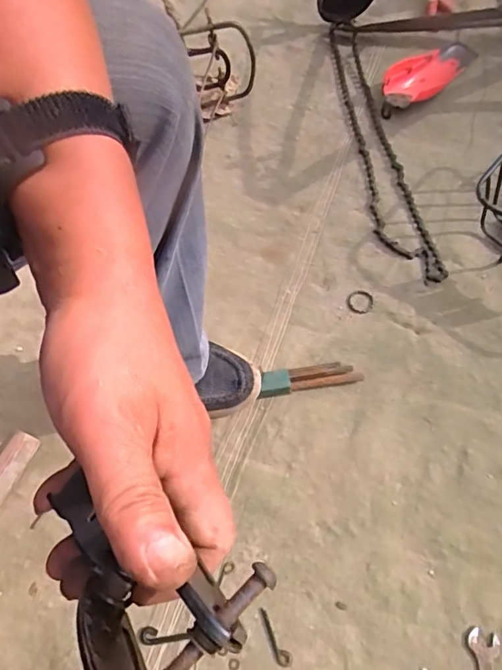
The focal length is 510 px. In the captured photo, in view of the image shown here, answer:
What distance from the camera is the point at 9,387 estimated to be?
701mm

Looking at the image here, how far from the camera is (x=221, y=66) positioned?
0.83m

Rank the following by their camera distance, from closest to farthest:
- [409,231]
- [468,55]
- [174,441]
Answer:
[174,441]
[409,231]
[468,55]

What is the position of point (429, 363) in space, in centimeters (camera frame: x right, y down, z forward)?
(23.4, 3.7, 66.6)

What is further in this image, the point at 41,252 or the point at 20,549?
the point at 20,549

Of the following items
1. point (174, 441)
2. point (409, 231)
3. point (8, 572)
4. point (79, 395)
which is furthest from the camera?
point (409, 231)

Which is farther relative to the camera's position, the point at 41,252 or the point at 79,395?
the point at 41,252

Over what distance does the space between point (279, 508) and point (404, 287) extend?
13.74 inches

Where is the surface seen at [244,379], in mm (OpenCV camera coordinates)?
(-8, 56, 643)

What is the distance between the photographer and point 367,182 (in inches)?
30.91

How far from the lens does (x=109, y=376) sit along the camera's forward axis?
7.19 inches

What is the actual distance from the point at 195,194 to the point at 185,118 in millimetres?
81

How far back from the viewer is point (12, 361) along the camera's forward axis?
721mm

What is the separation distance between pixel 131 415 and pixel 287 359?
52.3 cm

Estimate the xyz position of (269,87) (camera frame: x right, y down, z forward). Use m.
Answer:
(0.033, -0.439, 0.899)

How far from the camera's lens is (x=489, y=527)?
0.60 metres

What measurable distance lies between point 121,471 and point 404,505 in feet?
1.72

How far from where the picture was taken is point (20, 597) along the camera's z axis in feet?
1.97

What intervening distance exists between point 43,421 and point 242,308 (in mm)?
307

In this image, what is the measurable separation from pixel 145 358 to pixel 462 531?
0.54 m

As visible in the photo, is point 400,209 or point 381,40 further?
point 381,40

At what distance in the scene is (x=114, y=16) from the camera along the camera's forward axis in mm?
292

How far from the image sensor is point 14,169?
214 mm
